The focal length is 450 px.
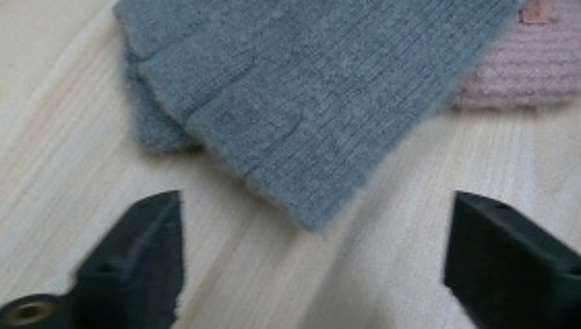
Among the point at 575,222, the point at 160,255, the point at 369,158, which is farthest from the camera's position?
the point at 575,222

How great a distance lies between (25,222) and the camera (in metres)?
0.121

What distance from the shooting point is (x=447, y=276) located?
98 mm

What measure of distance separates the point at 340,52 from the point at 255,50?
25 mm

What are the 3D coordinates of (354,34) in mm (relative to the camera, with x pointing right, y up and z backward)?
(19, 39, -140)

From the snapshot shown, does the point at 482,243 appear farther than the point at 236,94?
No

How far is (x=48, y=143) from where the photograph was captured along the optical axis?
5.20 inches

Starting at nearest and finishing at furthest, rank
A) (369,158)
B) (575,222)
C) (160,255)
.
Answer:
1. (160,255)
2. (369,158)
3. (575,222)

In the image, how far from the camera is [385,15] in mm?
144

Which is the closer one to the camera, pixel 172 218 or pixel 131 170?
pixel 172 218

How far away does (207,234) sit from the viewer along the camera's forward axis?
126mm

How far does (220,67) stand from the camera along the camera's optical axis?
0.134m

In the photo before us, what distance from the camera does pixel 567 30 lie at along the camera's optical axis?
15.4 cm

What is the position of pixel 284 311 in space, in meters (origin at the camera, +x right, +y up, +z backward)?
(-0.002, -0.040, -0.119)

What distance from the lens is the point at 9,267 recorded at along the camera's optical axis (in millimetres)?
115

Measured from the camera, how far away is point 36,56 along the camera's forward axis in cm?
14.5

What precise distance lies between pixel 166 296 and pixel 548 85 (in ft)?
0.452

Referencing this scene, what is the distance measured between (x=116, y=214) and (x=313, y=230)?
0.186ft

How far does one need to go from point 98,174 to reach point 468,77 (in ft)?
0.388

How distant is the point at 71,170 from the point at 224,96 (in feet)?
0.164

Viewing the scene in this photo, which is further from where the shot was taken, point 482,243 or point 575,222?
point 575,222

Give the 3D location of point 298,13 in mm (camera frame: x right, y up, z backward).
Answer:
(2, 47, -144)

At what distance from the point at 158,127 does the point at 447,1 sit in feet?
0.325
